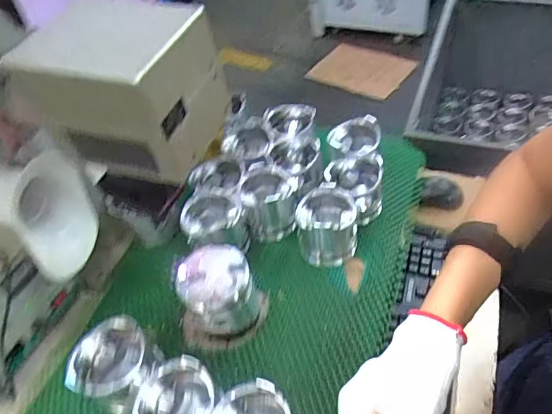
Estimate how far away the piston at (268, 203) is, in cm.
75.0
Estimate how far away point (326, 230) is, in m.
0.658
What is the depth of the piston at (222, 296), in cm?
61.4
